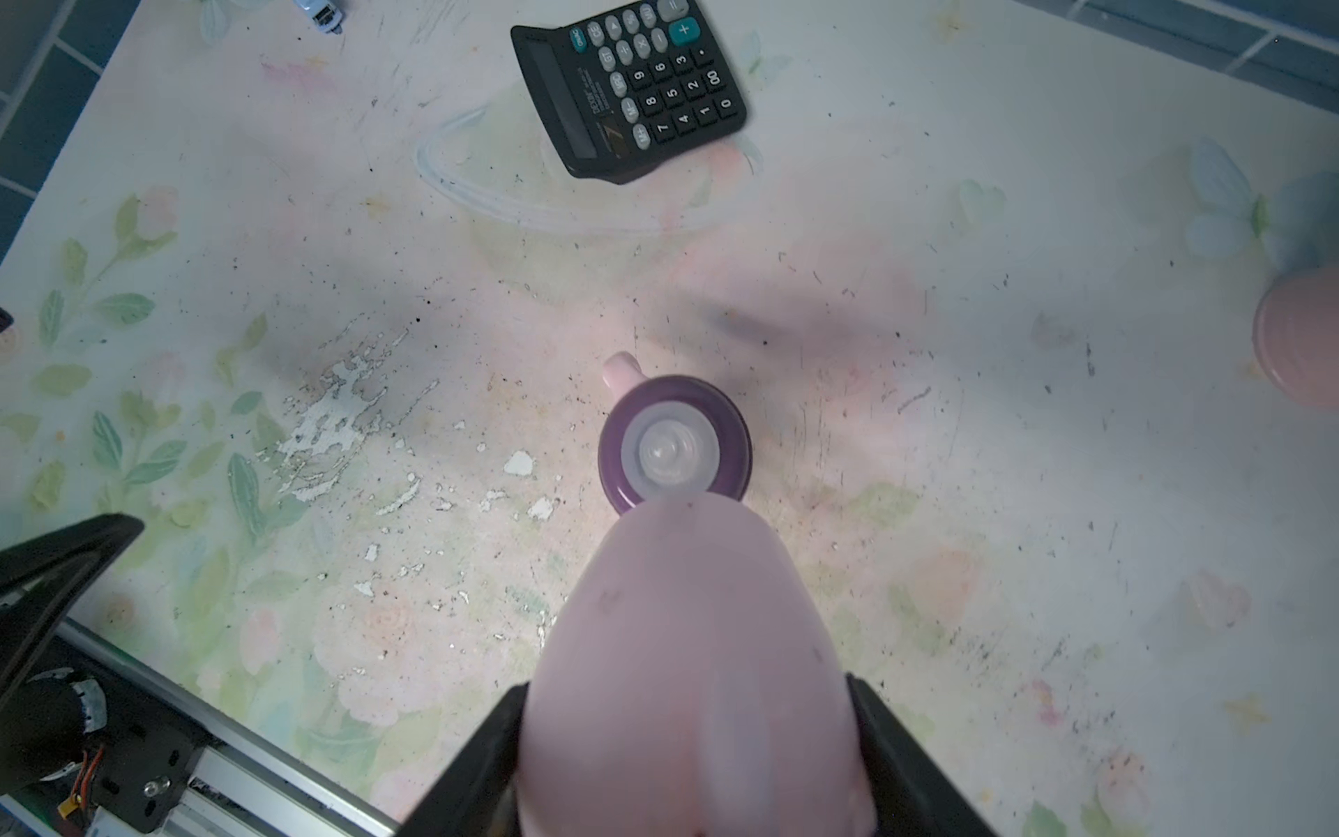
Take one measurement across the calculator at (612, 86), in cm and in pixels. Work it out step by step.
Actual size ≈ 14.8 cm
Endpoints: (539, 118), (717, 41)
Size in the image = sqrt((717 - 539)^2 + (118 - 41)^2) = 194 px
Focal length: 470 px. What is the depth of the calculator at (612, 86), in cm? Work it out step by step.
Depth = focal length * actual size / size in the image = 470 * 14.8 / 194 = 35.9 cm
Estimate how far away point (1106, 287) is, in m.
0.339
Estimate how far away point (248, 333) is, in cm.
36.9
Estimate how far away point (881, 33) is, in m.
0.370
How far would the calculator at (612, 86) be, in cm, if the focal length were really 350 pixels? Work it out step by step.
Depth = focal length * actual size / size in the image = 350 * 14.8 / 194 = 26.7 cm
